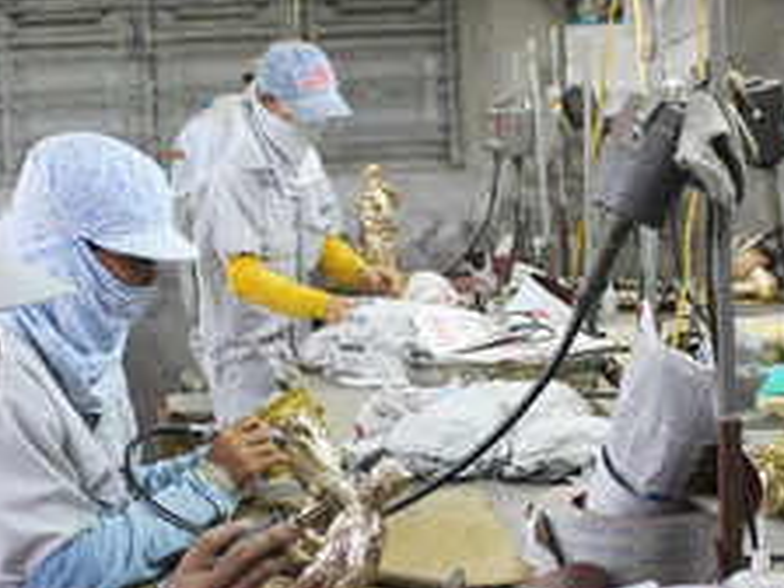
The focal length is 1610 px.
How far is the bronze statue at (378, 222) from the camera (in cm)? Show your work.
Edge pixels: (379, 165), (377, 266)
True size ~ 38.3 cm
Size in pixels = sqrt((379 - 377)**2 + (266 - 165)**2) = 101 px
Depth = focal length * true size / size in pixels = 1610 * 38.3 / 101 = 610.5 cm
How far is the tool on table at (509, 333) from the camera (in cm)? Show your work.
Edge pixels: (459, 349), (559, 333)
True size ~ 29.7 cm
Size in pixels = sqrt((559 - 459)**2 + (349 - 333)**2) = 101 px
Depth = focal length * true size / size in pixels = 1610 * 29.7 / 101 = 473.4 cm
